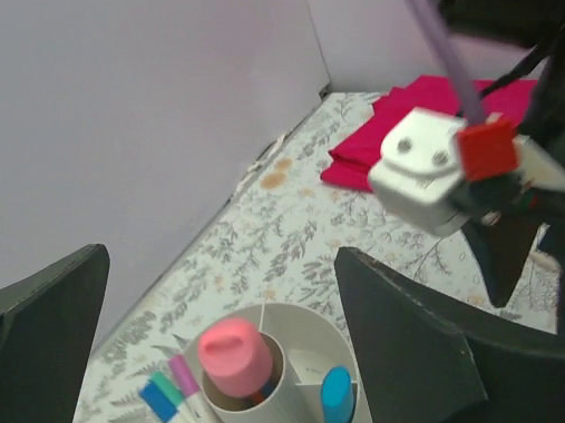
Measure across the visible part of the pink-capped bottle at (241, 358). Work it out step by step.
Real span ≈ 4.2 cm
Opposite edges: (211, 380), (265, 341)
Span in the image = √((265 − 211)² + (380 − 341)²) = 67 px
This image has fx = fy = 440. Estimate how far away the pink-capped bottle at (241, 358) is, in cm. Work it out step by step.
Depth = focal length × real span / span in the image = 440 × 4.2 / 67 = 27.6 cm
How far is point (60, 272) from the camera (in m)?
0.113
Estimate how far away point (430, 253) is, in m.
0.458
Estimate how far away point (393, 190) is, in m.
0.192
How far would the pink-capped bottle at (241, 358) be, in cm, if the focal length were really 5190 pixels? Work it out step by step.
Depth = focal length × real span / span in the image = 5190 × 4.2 / 67 = 325.3 cm
